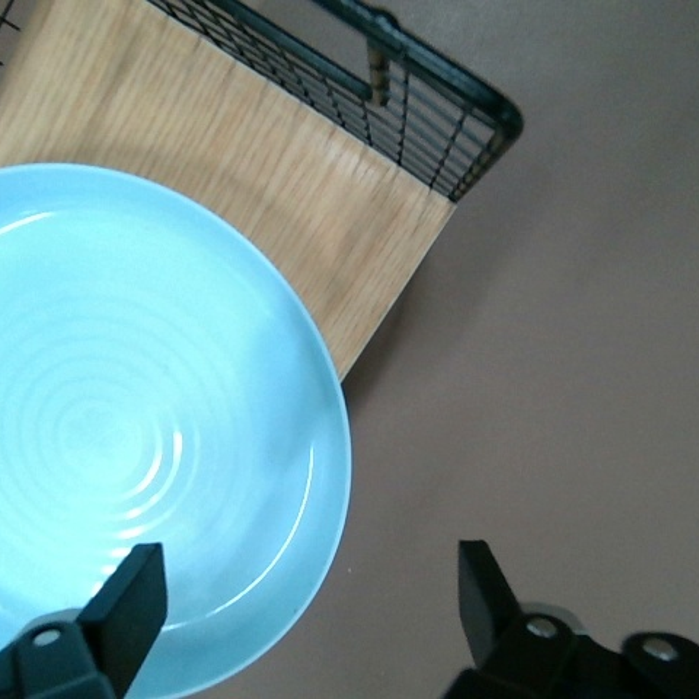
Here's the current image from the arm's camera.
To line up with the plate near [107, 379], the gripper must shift left.
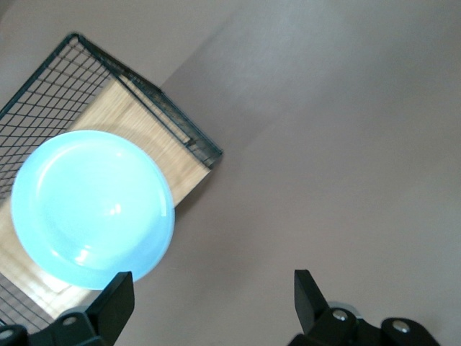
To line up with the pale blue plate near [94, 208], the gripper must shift left.
